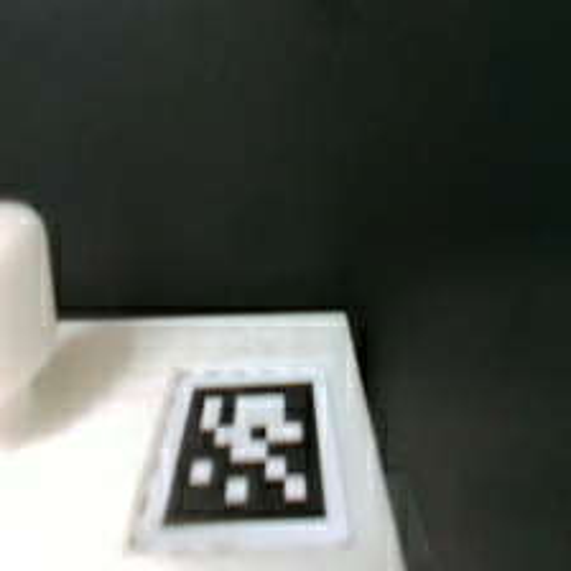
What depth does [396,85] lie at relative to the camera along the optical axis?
0.082 m

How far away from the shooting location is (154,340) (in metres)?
0.080

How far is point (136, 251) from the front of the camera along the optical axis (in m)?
0.087

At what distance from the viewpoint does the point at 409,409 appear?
3.70 inches

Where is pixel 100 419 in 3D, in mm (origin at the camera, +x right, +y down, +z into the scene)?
(-30, 13, 65)

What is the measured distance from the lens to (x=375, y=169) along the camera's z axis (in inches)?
3.33

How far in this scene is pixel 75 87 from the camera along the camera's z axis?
0.267 ft

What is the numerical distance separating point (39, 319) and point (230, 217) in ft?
0.119

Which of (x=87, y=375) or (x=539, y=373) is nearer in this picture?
(x=87, y=375)

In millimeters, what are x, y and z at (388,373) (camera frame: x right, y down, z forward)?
(23, 12, 92)

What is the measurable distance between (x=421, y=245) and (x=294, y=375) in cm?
3.5

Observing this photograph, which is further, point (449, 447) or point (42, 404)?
point (449, 447)

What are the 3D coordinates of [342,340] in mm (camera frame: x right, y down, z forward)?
(11, 7, 80)

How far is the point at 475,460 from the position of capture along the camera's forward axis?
0.096 m

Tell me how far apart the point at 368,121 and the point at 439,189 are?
0.018 metres

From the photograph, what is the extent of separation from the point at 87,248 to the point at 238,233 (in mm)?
32

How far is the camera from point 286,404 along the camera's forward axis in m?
0.067

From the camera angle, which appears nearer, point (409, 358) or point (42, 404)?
point (42, 404)

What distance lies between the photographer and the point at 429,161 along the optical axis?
84 mm

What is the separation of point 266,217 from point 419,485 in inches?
2.05

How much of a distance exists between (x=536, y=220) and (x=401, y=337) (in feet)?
0.104
